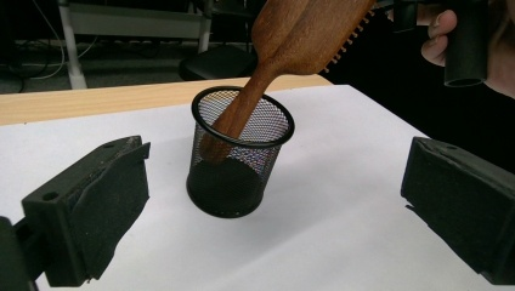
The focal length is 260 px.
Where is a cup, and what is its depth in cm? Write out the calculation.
Pixel: (226, 184)
Edge pixels: (193, 149), (277, 155)
Span in pixels = √((277 − 193)² + (155 − 149)²) = 84 px
Actual span ≈ 7.5 cm
Depth = focal length × actual span ÷ span in pixels = 260 × 7.5 ÷ 84 = 23.2 cm
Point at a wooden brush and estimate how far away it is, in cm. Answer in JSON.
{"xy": [303, 28], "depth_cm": 22.1}
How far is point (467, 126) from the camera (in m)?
0.69
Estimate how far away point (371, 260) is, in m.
0.26
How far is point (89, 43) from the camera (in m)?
1.78
